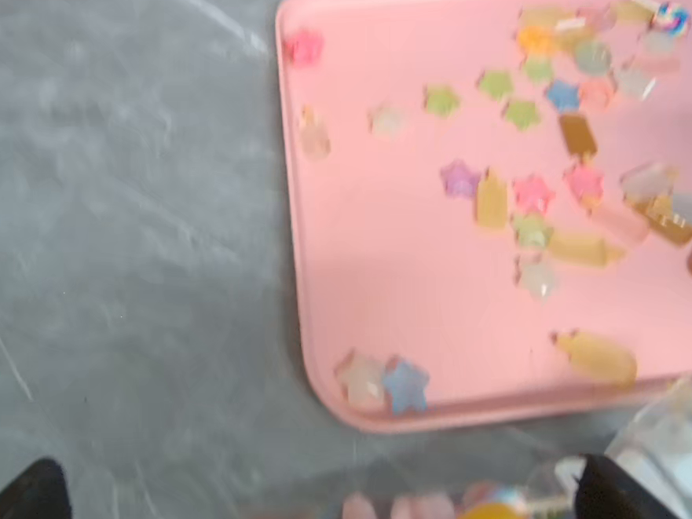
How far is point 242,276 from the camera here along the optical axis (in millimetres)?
266

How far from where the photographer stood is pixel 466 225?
0.28m

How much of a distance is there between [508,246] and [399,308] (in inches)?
2.61

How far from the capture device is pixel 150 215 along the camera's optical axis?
0.914 ft

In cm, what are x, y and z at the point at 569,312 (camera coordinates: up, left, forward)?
(-2.2, -10.7, 26.4)

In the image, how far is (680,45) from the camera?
1.117ft

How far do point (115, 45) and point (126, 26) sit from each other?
0.058ft

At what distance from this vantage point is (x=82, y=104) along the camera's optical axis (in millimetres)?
306

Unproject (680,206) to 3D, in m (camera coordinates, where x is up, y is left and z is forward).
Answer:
(0.029, -0.178, 0.289)

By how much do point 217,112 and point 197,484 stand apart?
0.616 ft

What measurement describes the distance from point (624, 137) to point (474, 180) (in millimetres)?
96

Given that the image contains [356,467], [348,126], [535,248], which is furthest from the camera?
[348,126]

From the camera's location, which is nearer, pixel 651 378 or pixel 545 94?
pixel 651 378

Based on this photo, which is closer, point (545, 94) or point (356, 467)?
point (356, 467)

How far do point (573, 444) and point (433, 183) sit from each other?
13.2 centimetres

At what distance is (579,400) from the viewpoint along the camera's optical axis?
0.816 ft

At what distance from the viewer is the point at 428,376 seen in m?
0.25

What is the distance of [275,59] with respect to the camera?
12.90 inches

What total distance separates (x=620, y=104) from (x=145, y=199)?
0.930 feet

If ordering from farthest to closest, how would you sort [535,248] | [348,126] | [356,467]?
[348,126] > [535,248] > [356,467]

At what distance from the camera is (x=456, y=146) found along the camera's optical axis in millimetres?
301

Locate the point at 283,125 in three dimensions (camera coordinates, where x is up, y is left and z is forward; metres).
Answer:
(0.072, 0.036, 0.288)

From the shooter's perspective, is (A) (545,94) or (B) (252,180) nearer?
(B) (252,180)
